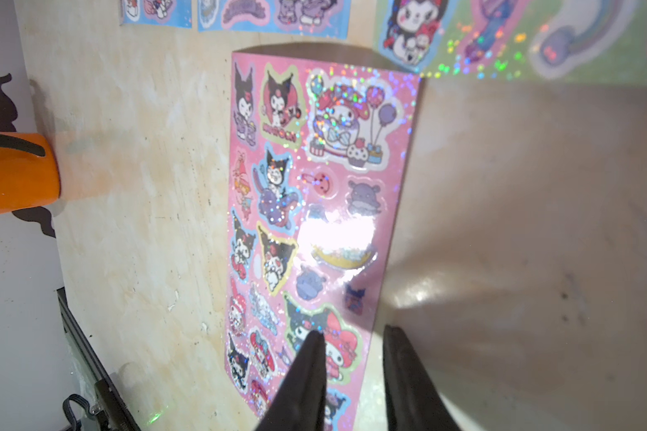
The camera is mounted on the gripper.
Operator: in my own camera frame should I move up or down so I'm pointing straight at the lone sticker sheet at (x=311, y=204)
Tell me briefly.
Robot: Up.
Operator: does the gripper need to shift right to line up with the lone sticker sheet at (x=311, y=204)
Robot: No.
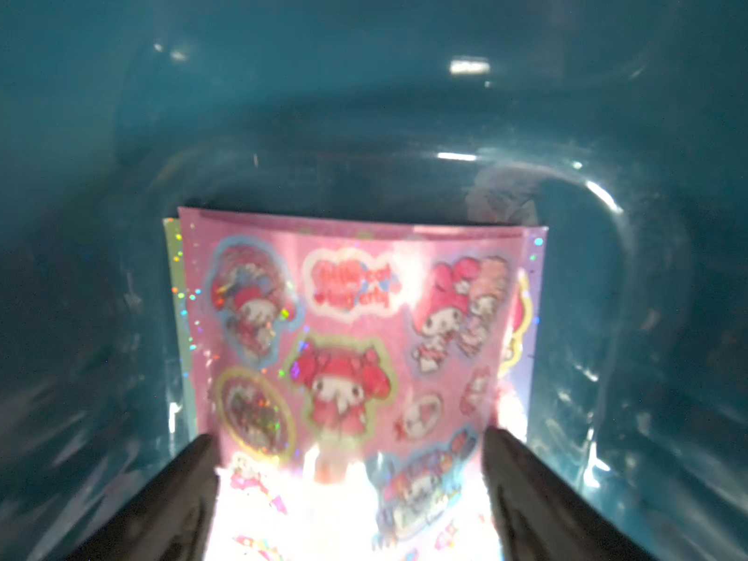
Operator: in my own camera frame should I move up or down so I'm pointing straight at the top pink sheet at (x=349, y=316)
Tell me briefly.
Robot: Up.
